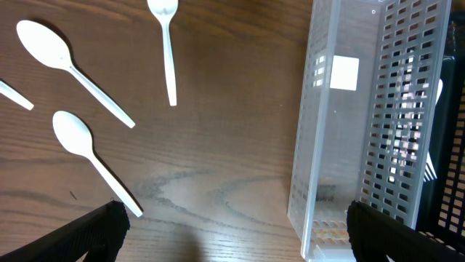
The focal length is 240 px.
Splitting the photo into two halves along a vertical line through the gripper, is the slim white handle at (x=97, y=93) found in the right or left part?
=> left
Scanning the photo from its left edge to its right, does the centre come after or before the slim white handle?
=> after
